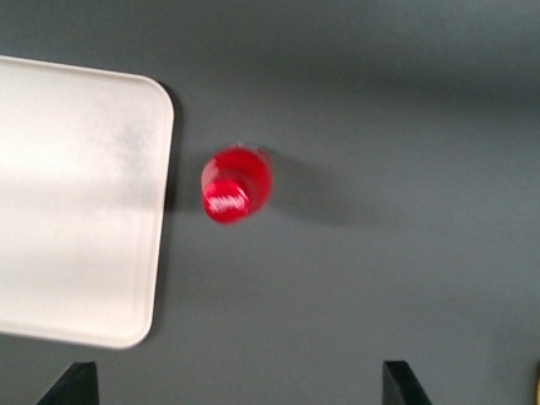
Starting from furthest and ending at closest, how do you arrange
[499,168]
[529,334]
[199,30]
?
[529,334] > [499,168] > [199,30]

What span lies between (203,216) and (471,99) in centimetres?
27.1

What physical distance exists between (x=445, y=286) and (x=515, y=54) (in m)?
0.226

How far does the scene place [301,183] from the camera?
454 millimetres

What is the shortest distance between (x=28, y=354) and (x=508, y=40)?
1.790 feet

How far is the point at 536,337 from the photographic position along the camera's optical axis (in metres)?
0.487

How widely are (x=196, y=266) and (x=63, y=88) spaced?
0.203 m

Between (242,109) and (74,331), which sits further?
(74,331)

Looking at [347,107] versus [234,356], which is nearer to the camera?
[347,107]

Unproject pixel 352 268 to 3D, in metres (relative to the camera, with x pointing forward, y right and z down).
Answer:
(0.469, 0.080, 0.065)

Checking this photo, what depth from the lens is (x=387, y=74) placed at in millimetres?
439

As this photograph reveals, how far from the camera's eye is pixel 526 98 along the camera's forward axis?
0.447 m

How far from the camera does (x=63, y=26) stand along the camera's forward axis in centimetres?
42.3

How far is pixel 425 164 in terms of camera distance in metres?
0.454

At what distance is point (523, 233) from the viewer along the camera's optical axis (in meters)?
0.468

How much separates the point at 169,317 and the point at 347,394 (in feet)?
0.645

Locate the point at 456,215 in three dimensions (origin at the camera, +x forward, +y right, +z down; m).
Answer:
(0.463, 0.179, 0.012)

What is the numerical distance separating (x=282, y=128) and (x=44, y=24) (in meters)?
0.230

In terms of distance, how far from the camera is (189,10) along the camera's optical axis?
1.393ft

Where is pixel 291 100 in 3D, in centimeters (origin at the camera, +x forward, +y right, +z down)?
(44.1, 1.9, -9.2)

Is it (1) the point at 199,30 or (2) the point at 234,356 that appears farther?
(2) the point at 234,356

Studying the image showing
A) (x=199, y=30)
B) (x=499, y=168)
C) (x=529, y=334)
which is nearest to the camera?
(x=199, y=30)

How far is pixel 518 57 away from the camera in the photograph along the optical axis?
44.1 centimetres
